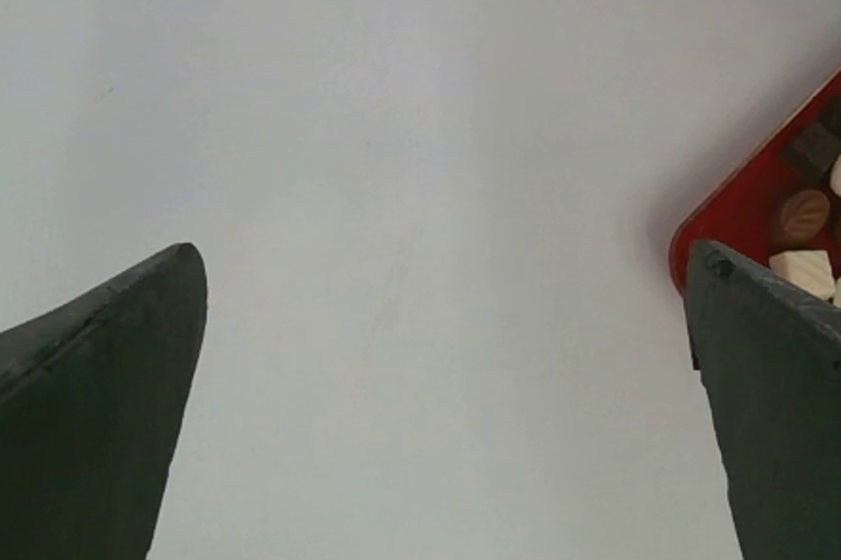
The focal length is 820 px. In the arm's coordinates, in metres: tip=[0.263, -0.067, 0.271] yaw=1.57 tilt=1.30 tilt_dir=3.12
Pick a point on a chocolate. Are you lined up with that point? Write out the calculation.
Chocolate: pixel (802, 213)
Spot straight below the gripper: (414, 426)
Offset right in the picture: about 0.201 m
Offset up in the picture: about 0.104 m
Picture right, in the arm's axes = (cos(yaw), sin(yaw)) = (cos(1.57), sin(1.57)) = (0.001, 1.000)
Picture up, in the arm's axes = (-sin(yaw), cos(yaw)) = (-1.000, 0.001)
Move = offset right * picture right + offset up * picture up = 0.201 * (0.001, 1.000) + 0.104 * (-1.000, 0.001) = (-0.104, 0.201) m
Target = tip + move = (0.263, -0.067) + (-0.104, 0.201) = (0.159, 0.134) m
Length of the move = sqrt((-0.104)^2 + 0.201^2) = 0.226 m
Lined up (within 0.02 m)? 0.226 >= 0.02, so no
